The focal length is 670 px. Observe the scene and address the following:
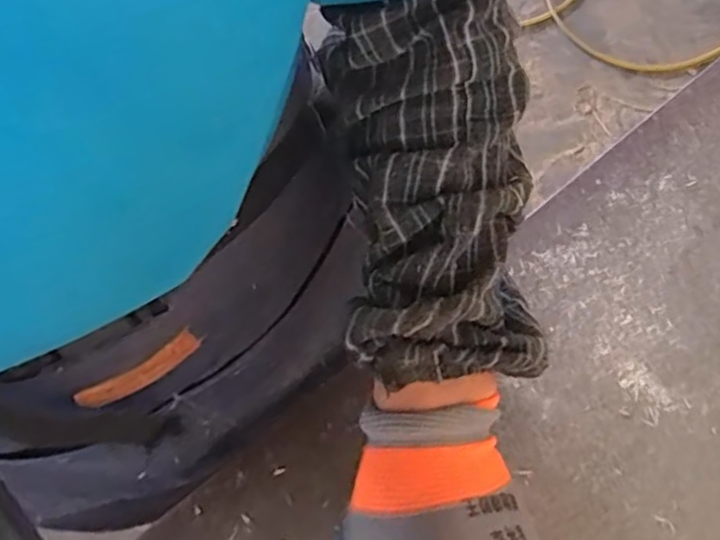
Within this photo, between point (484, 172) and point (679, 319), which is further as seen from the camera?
point (679, 319)

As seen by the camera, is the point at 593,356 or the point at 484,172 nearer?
the point at 484,172

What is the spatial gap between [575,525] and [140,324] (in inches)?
12.05

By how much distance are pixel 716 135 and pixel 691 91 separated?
0.050 m

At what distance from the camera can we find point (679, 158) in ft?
1.758

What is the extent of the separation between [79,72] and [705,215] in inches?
18.27

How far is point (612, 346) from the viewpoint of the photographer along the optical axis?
1.614 feet

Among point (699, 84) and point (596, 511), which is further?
point (699, 84)

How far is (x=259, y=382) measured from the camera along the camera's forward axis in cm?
50.3

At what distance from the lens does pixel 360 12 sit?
0.318 metres

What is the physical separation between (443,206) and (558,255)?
23.2cm

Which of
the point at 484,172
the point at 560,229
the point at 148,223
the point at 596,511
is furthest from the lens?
the point at 560,229

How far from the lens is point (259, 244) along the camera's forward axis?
1.297 feet

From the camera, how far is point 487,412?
35.4cm

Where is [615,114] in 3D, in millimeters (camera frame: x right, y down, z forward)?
(574, -346, 1391)

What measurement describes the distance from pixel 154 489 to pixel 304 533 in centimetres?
13.4

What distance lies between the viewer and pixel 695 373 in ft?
1.547

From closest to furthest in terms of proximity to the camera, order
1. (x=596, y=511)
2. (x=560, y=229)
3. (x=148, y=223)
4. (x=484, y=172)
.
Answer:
(x=148, y=223)
(x=484, y=172)
(x=596, y=511)
(x=560, y=229)

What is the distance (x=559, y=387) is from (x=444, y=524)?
0.208 m

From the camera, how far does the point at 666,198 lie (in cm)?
52.4

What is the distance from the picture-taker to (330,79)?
37.6 cm

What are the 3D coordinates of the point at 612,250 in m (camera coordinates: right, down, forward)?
(0.206, -0.015, 0.519)

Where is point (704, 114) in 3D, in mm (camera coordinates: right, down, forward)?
(309, -137, 541)
